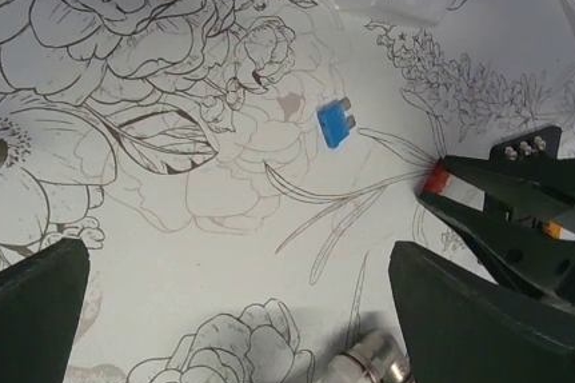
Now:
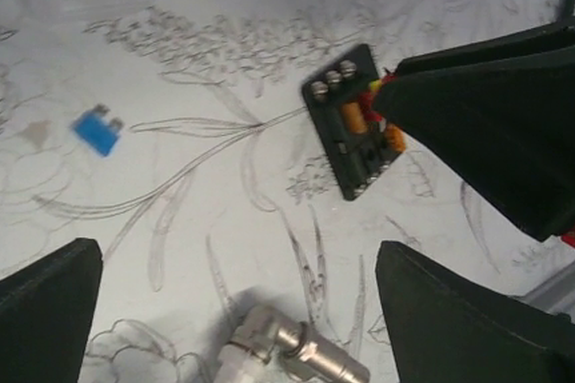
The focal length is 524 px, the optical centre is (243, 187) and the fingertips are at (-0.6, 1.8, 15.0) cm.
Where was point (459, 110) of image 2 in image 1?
out of view
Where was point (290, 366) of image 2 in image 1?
out of view
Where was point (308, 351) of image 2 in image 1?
out of view
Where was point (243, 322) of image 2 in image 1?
[362, 340]
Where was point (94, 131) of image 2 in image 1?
[333, 120]
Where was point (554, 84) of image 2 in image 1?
out of view
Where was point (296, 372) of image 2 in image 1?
out of view
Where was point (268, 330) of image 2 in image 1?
[385, 357]
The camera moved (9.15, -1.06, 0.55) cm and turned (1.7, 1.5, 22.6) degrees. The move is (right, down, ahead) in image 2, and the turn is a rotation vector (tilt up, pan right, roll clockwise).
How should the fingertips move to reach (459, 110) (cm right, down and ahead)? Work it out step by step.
Same point in image 1: out of view, so can't triangulate
Depth ≈ 19.0 cm
Right of the camera = (x - centre x) * depth / focal length = (459 - 243) * 19.0 / 524 = 7.8 cm
Down from the camera = (y - centre y) * depth / focal length = (110 - 187) * 19.0 / 524 = -2.8 cm
From the fingertips = (right, down, depth) - fingertips = (7.8, -2.8, 19.0) - (-0.6, 1.8, 15.0) = (8.4, -4.6, 4.0) cm
Between the fingers? no
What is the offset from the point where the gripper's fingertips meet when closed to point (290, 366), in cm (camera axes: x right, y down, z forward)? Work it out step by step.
Same point in image 1: out of view, so can't triangulate
Depth ≈ 30.3 cm
Right of the camera = (x - centre x) * depth / focal length = (290 - 243) * 30.3 / 524 = 2.7 cm
Down from the camera = (y - centre y) * depth / focal length = (366 - 187) * 30.3 / 524 = 10.4 cm
From the fingertips = (right, down, depth) - fingertips = (2.7, 10.4, 30.3) - (-0.6, 1.8, 15.0) = (3.3, 8.6, 15.3) cm
Between the fingers? no
